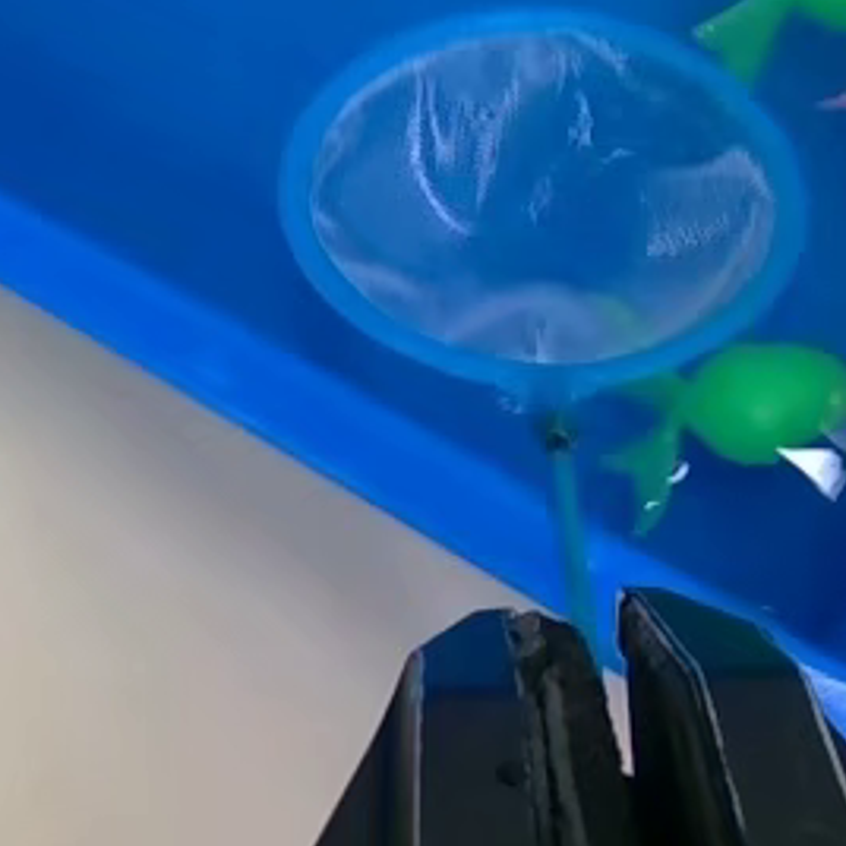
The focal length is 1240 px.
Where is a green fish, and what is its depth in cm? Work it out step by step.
Position in the image: (749, 402)
Edge pixels: (620, 469), (829, 357)
Apparent span = sqrt((829 - 620)**2 + (469 - 357)**2) = 237 px
Real span ~ 3.6 cm
Depth = focal length * real span / apparent span = 1240 * 3.6 / 237 = 18.8 cm
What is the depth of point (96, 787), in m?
0.220
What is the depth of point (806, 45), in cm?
20.7
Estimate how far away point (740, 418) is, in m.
0.190
